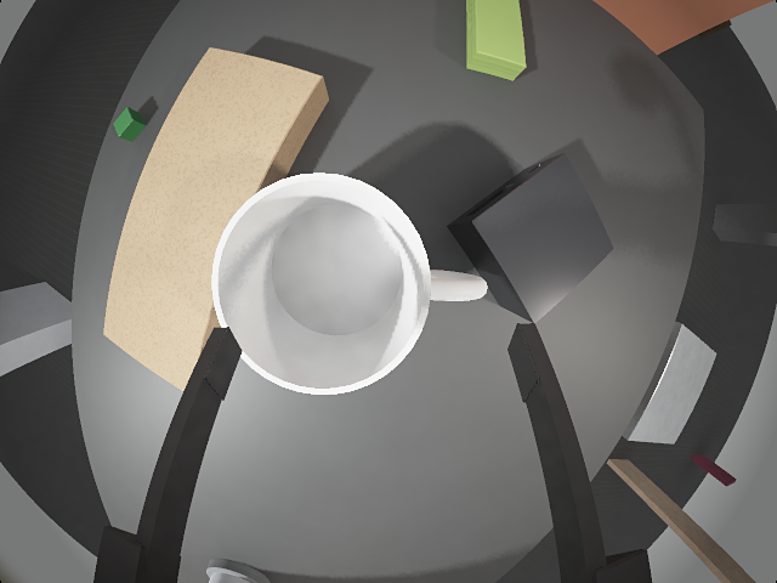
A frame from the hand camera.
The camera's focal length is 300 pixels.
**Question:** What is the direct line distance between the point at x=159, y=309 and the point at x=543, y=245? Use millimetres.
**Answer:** 236 mm.

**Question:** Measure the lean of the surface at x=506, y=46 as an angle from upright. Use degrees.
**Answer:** 90 degrees.

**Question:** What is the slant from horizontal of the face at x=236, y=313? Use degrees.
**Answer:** 90 degrees.

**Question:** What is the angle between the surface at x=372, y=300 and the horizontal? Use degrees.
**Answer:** 0 degrees.

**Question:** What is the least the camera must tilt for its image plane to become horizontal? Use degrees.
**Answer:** 10 degrees.

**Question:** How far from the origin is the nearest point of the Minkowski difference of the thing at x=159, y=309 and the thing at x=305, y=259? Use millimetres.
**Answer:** 12 mm.

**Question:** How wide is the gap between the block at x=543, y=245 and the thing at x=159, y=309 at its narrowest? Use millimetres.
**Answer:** 110 mm.

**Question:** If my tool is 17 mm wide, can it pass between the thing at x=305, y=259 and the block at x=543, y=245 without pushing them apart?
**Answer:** No.

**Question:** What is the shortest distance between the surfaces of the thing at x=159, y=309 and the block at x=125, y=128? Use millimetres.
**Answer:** 53 mm.

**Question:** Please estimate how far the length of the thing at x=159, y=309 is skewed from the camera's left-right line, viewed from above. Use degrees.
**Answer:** 64 degrees.

